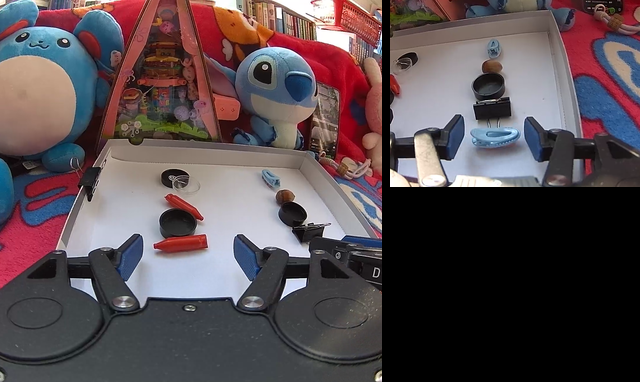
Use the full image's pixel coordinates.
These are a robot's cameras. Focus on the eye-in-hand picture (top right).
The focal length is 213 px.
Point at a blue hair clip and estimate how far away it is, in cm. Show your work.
Location: (494, 137)
Edges: (471, 138), (520, 136)
Span in pixels = sqrt((520 - 471)^2 + (138 - 136)^2) = 49 px
Actual span: about 3.9 cm
Depth = focal length * actual span / span in pixels = 213 * 3.9 / 49 = 17.0 cm
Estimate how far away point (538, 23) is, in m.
0.282
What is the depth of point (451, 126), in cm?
10.8
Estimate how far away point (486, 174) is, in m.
0.148
